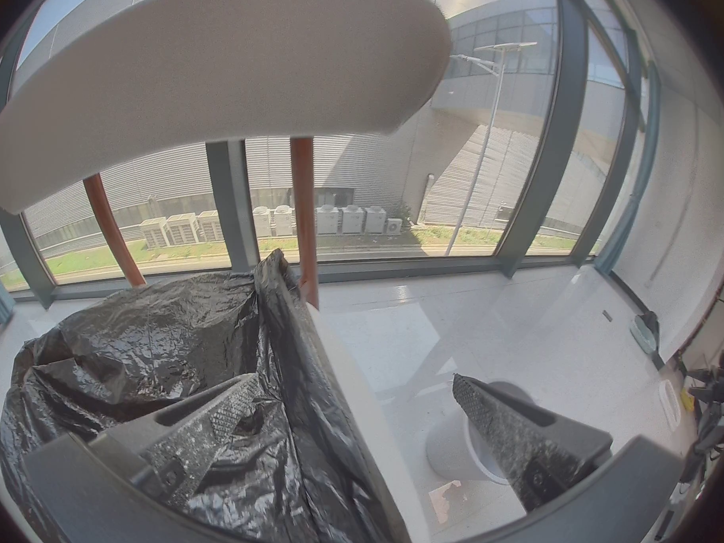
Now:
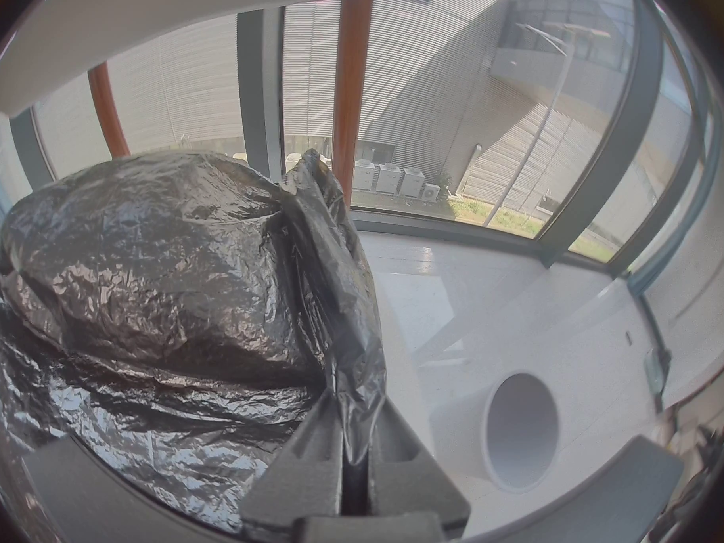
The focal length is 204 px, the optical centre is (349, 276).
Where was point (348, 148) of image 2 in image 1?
[306, 224]
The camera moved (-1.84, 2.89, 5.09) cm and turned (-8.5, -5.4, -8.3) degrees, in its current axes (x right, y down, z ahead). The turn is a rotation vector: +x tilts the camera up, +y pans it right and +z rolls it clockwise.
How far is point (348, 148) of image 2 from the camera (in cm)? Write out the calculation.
Same point in image 1: (306, 224)
Lens distortion: too large to triangulate
Estimated depth ~ 20.5 cm
